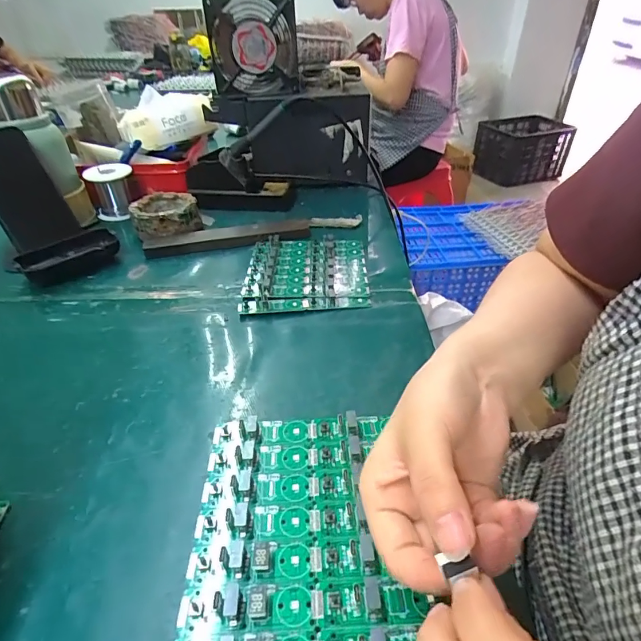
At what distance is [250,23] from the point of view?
1.846 feet

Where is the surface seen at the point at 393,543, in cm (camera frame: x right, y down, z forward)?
(3.2, 9.9, 18.9)

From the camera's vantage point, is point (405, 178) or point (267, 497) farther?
point (405, 178)

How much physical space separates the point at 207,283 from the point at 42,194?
8.45 inches

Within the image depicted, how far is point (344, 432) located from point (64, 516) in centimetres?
18.8

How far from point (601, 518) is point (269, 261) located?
15.41 inches

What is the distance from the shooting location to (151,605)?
0.233 meters

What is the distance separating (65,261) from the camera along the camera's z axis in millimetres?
499

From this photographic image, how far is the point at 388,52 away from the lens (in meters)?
1.367

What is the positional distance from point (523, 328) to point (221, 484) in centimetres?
21.9

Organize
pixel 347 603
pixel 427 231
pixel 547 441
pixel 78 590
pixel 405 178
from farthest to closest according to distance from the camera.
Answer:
pixel 405 178, pixel 427 231, pixel 547 441, pixel 78 590, pixel 347 603

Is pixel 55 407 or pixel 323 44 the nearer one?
pixel 55 407

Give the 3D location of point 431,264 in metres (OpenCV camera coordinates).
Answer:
(0.299, -0.150, 1.147)

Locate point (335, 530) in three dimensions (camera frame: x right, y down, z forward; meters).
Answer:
(0.009, 0.122, 0.246)

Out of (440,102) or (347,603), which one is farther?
(440,102)

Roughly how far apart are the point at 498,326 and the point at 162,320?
316mm

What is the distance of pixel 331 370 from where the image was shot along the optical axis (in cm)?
37.5

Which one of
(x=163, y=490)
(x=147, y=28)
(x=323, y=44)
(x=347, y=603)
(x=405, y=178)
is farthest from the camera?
(x=323, y=44)

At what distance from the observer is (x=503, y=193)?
2582 millimetres

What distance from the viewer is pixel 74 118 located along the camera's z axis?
0.656 meters

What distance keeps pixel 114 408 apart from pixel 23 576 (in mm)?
124

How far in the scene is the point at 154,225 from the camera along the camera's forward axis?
21.33 inches

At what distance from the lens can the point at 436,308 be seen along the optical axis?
3.400 ft
